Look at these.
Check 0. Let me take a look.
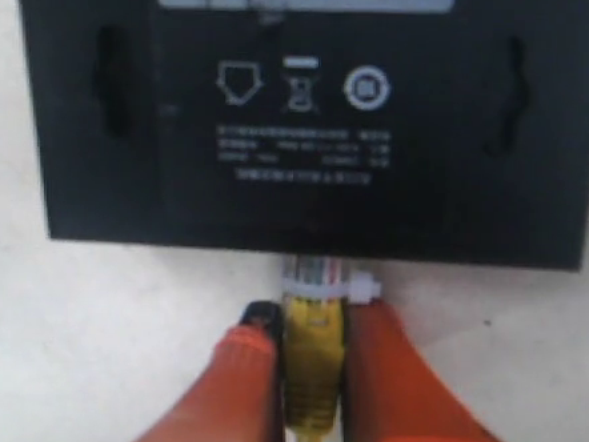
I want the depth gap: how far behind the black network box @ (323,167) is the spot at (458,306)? 3.6 cm
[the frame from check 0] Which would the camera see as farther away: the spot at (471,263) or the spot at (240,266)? The spot at (240,266)
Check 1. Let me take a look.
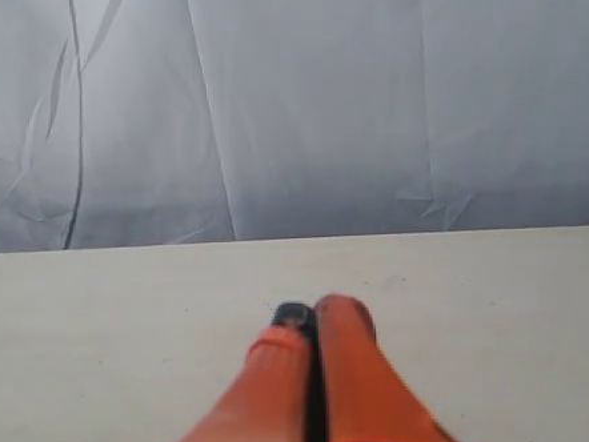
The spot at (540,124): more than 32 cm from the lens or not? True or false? True
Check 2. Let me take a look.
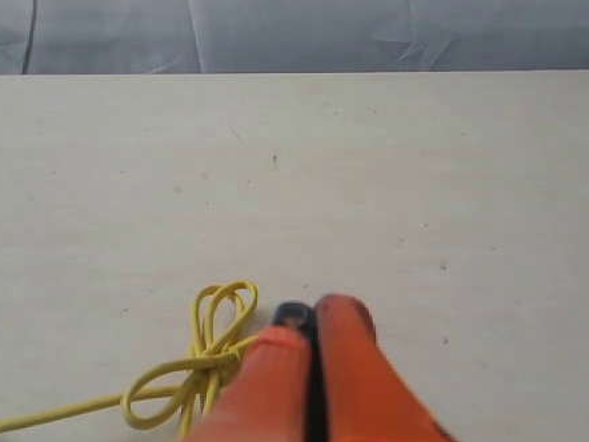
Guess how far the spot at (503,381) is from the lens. 34.5 cm
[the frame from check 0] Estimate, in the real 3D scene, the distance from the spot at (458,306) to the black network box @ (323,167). 5.1 cm
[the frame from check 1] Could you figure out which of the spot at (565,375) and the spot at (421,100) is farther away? The spot at (421,100)
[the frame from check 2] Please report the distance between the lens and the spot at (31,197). 52.0 cm
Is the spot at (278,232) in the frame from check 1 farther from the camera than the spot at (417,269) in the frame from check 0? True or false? True
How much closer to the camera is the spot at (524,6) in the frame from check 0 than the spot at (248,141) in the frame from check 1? 69.4 cm
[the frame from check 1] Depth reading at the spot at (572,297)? 58.0 cm
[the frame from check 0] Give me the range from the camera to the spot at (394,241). 9.3 cm
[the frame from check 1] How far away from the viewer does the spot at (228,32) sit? 71.3 cm
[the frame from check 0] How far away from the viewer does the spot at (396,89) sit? 8.5 cm
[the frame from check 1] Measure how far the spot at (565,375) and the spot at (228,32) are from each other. 47.6 cm
